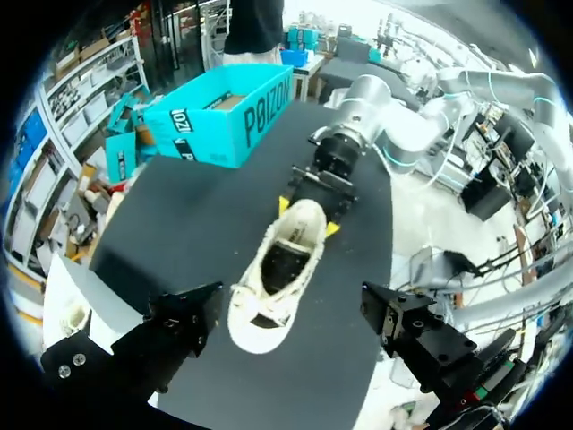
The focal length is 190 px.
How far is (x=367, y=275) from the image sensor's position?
32.6 cm

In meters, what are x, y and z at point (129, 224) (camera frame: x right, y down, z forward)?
(-0.377, 0.009, 0.320)

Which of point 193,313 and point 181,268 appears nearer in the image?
point 193,313

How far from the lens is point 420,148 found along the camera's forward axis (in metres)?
0.33

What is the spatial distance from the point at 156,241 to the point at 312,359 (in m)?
0.37

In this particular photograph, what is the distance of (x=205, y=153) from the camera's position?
1.266 feet

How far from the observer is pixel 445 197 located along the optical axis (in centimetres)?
153.6

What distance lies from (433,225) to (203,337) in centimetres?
181.2

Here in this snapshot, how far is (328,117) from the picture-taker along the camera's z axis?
0.59 metres

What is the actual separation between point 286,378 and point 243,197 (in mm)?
351

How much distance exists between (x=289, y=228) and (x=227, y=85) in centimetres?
64.5

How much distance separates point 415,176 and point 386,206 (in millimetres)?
1599

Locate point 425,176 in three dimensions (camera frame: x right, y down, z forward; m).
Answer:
(1.339, -0.442, 1.512)

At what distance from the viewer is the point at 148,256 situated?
0.29 m

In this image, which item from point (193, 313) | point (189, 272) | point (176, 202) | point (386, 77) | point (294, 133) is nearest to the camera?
point (193, 313)

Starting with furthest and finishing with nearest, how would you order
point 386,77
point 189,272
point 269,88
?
point 386,77 > point 269,88 > point 189,272

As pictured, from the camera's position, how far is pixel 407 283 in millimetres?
909

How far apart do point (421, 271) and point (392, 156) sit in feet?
2.50

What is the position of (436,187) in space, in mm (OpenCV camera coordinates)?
(1508, -340, 1532)

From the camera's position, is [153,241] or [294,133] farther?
[294,133]

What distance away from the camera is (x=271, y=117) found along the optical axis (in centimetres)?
50.1

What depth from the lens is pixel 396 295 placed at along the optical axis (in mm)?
78

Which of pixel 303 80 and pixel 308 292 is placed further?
pixel 303 80
